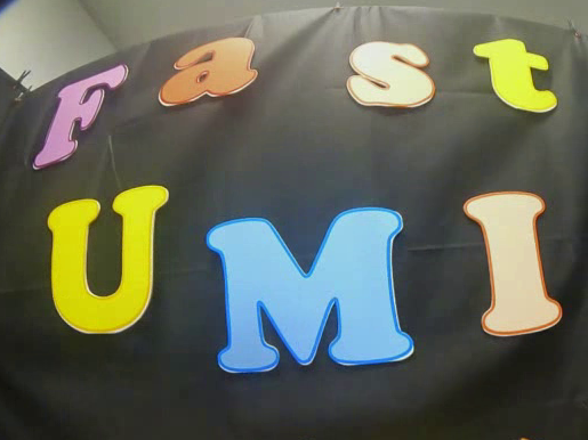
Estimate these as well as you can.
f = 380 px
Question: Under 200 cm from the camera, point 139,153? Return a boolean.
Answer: True

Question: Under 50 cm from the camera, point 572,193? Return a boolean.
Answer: False

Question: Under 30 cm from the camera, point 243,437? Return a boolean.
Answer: False

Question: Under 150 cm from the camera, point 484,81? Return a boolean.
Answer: True

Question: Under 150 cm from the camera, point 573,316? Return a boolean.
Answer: True

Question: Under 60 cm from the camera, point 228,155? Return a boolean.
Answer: False

